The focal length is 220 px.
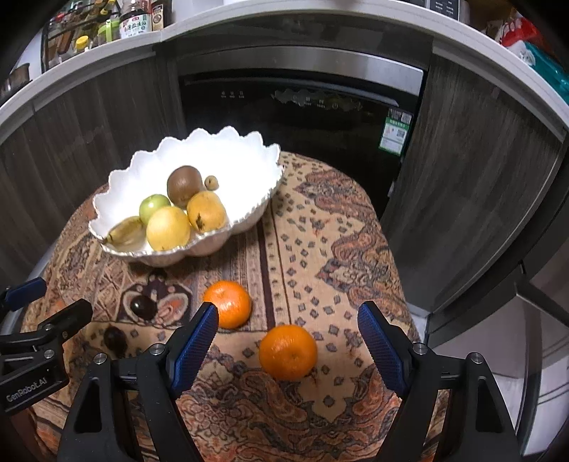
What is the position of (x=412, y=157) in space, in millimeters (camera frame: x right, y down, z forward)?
(236, -163, 341)

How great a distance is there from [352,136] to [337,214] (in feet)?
0.625

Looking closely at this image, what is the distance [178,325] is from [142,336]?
0.156 feet

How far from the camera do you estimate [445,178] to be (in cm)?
32.7

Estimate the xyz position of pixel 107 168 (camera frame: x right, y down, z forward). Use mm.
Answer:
(-475, -200, 410)

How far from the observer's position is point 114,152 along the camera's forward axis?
0.409m

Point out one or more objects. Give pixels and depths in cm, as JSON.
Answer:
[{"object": "dark appliance door", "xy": [302, 106], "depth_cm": 37.5}]

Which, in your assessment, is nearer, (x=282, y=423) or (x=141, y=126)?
(x=282, y=423)

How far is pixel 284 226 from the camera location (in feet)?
0.940

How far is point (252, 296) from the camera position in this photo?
222 millimetres

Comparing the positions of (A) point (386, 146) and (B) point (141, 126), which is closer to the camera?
(A) point (386, 146)

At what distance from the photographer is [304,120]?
398 mm

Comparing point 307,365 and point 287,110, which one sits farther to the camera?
point 287,110

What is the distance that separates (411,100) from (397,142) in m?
0.089

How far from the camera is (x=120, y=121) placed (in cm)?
37.9

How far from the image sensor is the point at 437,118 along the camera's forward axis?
26.3cm

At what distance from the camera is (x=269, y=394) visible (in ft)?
0.521

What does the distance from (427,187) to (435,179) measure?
25mm
